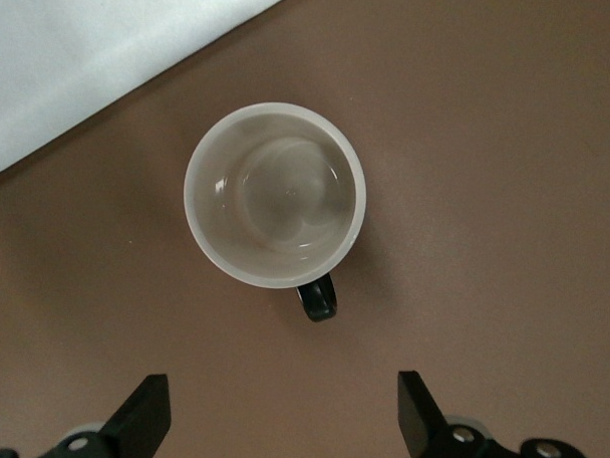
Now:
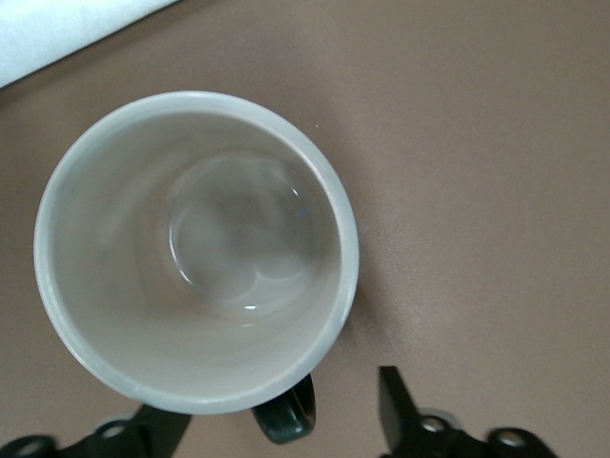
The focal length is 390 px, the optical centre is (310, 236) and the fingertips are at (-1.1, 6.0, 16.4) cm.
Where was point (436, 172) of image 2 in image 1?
[430, 134]
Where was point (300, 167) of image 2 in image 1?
[331, 144]
